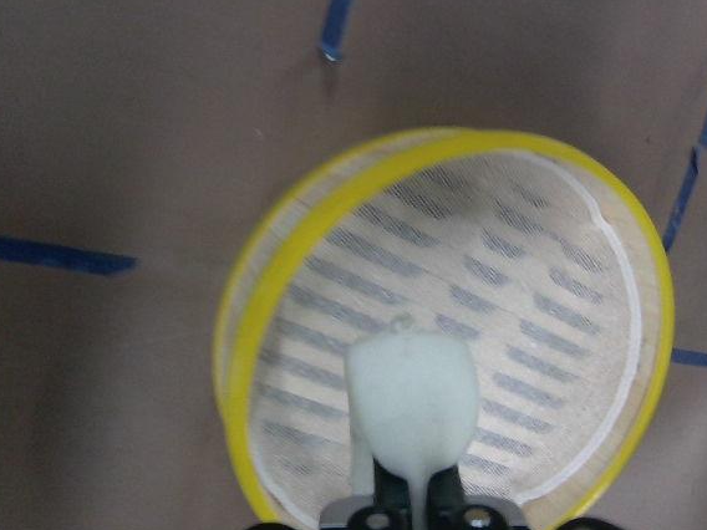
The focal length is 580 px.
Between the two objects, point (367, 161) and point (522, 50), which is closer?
point (367, 161)

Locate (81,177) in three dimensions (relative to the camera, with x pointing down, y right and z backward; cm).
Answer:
(-3.6, -11.3, -24.1)

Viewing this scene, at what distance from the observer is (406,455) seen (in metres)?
0.138

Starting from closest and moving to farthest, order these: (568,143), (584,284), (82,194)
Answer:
(82,194), (584,284), (568,143)

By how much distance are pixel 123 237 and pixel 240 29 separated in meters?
0.103

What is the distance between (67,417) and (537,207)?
0.236 m

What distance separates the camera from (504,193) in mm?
264

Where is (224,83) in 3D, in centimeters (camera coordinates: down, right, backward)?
(-7.8, -5.6, -25.0)

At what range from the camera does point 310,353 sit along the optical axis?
10.55 inches

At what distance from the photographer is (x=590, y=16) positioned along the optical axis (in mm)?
299

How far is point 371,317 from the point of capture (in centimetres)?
27.2

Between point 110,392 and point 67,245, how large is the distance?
2.77 inches

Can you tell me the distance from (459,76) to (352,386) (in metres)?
0.188

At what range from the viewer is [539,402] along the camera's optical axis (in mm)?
305

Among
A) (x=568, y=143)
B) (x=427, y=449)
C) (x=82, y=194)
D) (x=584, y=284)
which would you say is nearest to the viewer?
(x=427, y=449)

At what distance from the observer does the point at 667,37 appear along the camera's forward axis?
1.044 ft

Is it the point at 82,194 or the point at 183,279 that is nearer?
the point at 82,194

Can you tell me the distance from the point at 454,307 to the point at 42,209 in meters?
0.188

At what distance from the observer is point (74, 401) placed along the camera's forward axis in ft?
0.861

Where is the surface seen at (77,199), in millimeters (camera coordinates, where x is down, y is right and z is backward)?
(-27, -115, -243)

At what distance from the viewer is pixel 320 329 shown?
0.874 feet

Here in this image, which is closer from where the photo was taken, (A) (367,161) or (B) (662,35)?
(A) (367,161)

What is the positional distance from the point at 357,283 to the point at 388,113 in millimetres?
83
